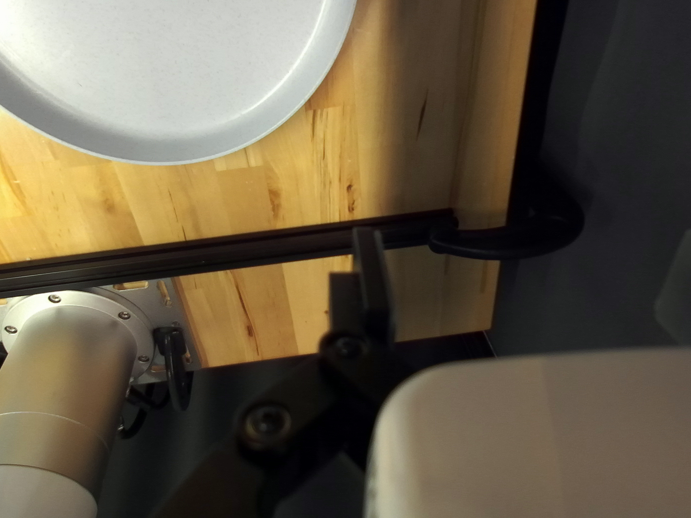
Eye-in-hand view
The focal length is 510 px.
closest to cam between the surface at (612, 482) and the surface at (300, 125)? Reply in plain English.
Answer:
The nearer one is the surface at (612, 482).
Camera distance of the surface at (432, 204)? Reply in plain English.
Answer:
About 414 millimetres from the camera.
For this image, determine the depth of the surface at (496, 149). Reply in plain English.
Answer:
It's roughly 390 millimetres from the lens.
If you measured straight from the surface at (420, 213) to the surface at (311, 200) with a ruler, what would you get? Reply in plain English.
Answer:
Somewhere around 90 millimetres.
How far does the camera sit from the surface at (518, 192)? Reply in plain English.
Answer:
Somewhere near 440 millimetres.
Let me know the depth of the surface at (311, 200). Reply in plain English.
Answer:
It's about 396 millimetres away.
